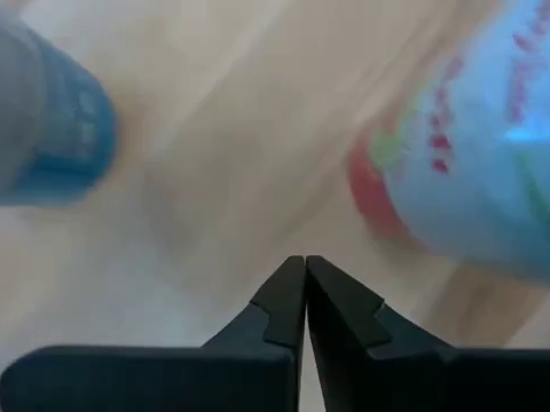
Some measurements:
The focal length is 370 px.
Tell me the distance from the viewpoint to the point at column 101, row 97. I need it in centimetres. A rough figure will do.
Roughly 15cm.
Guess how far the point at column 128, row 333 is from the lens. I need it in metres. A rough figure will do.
It's roughly 0.17m from the lens.
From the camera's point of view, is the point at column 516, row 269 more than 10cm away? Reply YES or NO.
NO.
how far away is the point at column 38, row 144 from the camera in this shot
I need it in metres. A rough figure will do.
Roughly 0.11m from the viewpoint.
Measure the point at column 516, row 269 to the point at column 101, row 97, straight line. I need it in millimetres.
They're about 154mm apart.
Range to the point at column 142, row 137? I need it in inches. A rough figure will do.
I'd estimate 7in.
